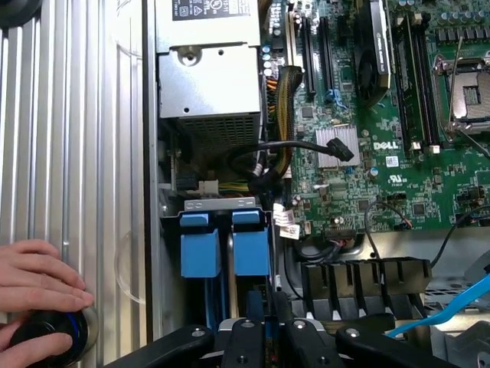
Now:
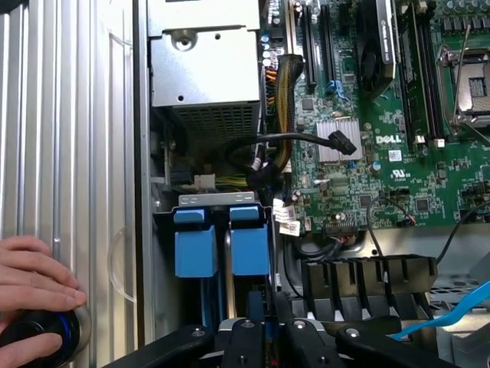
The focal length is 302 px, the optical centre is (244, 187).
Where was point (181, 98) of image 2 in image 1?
[186, 110]
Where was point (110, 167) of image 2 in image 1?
[117, 173]
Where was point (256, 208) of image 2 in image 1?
[257, 212]
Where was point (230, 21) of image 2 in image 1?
[233, 38]
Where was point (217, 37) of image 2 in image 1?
[220, 53]
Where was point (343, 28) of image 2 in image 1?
[341, 39]
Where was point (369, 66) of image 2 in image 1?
[366, 76]
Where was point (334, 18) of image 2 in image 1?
[332, 29]
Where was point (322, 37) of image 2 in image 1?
[321, 48]
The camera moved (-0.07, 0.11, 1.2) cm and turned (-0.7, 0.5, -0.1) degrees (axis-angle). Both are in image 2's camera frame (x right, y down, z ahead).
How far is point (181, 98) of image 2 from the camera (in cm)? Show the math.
Same point in image 1: (186, 110)
Lens distortion: small
Without the rotation = (186, 110) rotated by (0.7, -0.5, 0.1) degrees = (183, 106)
Disparity in y = 106 − 98 = 8 px, too small to triangulate
Depth ≈ 17.6 cm
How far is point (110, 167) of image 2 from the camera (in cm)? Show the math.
Same point in image 1: (117, 173)
Lens distortion: small
Without the rotation = (117, 173) rotated by (0.7, -0.5, 0.1) degrees = (114, 169)
Disparity in x = 114 − 110 = 4 px, too small to triangulate
Depth ≈ 34.9 cm
